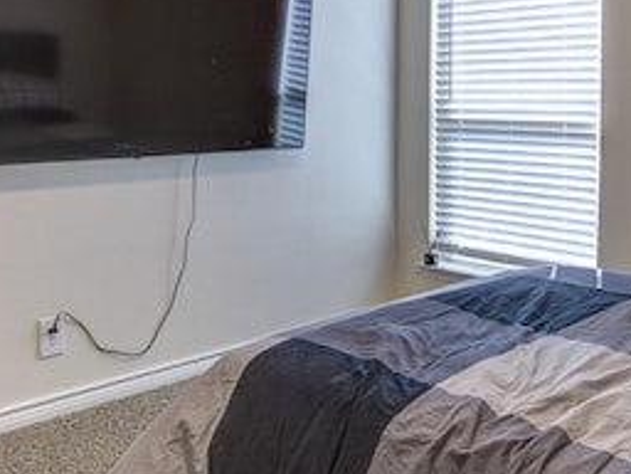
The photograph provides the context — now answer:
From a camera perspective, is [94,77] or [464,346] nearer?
[464,346]

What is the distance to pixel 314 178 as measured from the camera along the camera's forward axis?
3.56 m

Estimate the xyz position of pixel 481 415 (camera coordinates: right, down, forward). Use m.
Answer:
(0.29, 0.30, 1.42)

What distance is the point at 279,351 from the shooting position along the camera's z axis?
175cm

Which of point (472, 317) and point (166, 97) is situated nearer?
point (472, 317)

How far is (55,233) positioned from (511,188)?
186cm

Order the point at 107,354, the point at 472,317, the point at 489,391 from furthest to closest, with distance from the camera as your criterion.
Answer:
the point at 107,354
the point at 472,317
the point at 489,391

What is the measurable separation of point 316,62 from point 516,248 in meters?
1.19

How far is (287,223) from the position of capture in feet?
11.5

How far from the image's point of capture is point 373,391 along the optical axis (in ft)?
5.05

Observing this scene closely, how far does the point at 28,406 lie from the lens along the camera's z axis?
289cm

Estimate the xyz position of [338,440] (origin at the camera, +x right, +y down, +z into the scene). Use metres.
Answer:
(0.05, 0.36, 1.51)

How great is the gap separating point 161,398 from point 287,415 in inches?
63.0

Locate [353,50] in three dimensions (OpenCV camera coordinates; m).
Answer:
(0.18, -0.84, 3.62)

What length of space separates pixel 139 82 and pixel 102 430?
1.16m

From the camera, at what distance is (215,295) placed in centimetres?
333

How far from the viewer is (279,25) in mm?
3172

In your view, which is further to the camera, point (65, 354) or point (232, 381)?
point (65, 354)

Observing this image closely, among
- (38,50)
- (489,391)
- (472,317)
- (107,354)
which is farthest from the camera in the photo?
(107,354)

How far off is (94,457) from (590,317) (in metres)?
1.57

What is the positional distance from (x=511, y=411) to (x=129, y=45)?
73.7 inches

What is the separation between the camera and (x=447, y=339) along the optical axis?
1807 millimetres

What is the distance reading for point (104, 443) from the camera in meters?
2.74
